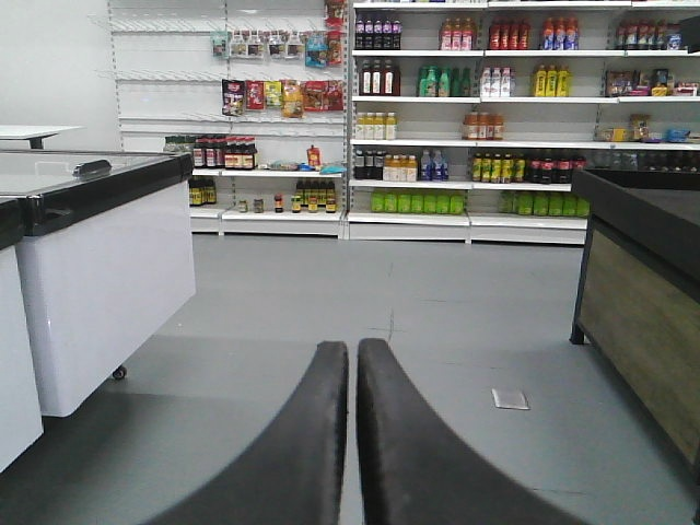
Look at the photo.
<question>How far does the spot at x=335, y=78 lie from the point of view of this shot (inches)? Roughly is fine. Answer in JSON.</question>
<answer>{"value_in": 157}</answer>
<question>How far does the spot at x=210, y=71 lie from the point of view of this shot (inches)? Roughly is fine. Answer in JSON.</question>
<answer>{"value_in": 159}</answer>
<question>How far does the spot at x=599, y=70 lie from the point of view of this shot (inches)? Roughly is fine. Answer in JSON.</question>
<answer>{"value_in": 148}</answer>
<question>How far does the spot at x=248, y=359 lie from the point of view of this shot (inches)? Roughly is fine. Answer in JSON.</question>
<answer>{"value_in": 85}</answer>
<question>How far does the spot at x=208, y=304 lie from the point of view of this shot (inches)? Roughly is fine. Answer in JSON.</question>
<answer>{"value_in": 106}</answer>
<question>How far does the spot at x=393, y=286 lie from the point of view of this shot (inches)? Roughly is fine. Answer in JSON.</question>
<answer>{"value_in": 117}</answer>
